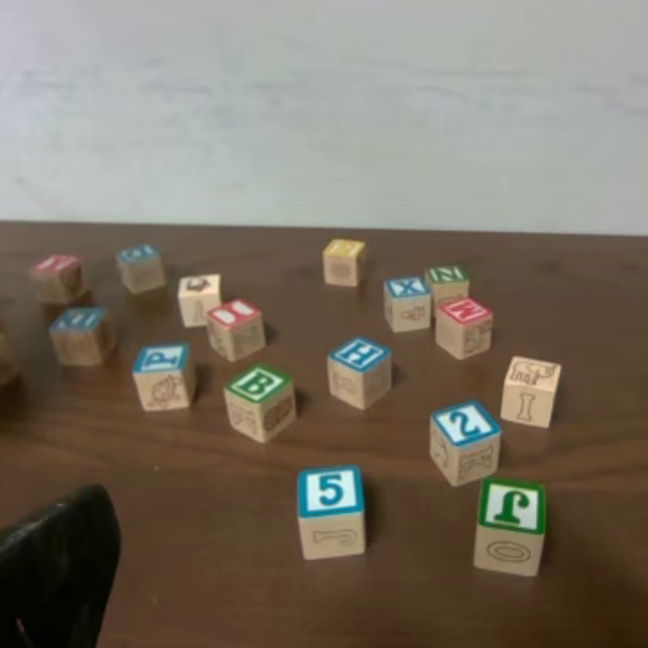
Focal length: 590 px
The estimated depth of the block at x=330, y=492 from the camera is 11 in.
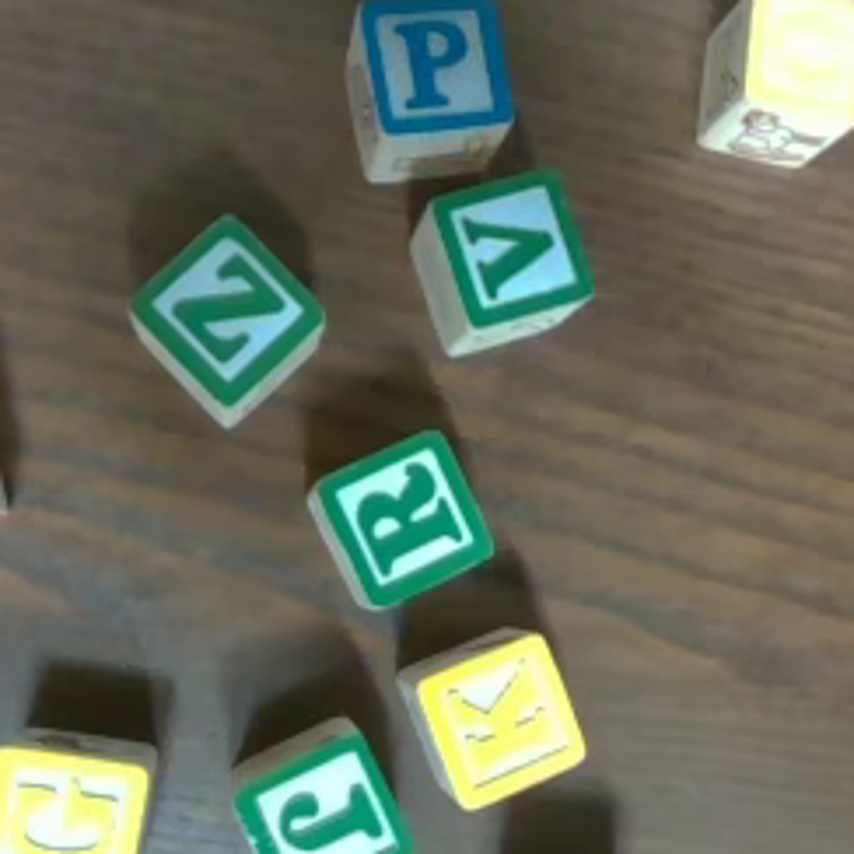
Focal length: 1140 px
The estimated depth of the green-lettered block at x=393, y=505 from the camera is 9 in.
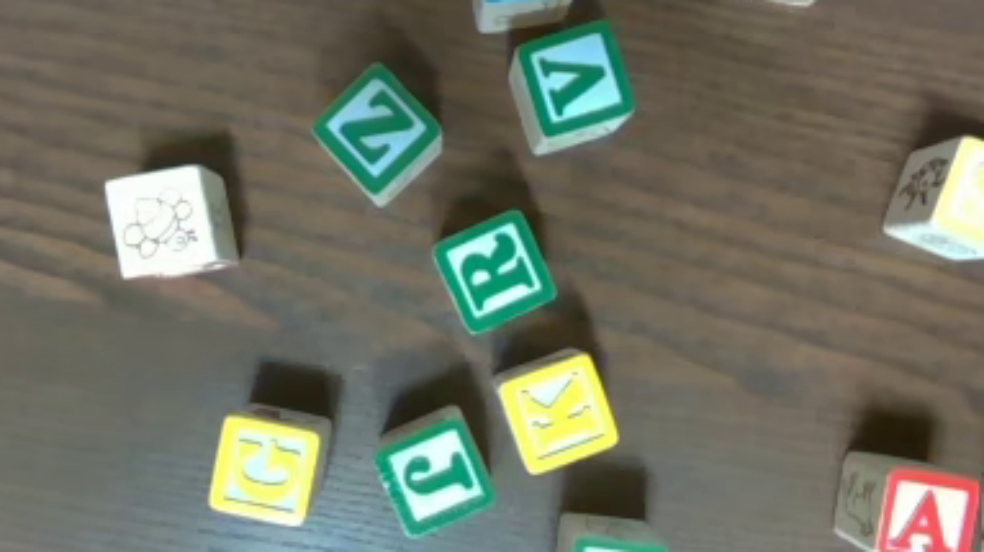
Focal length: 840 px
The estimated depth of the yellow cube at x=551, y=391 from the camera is 10 in.
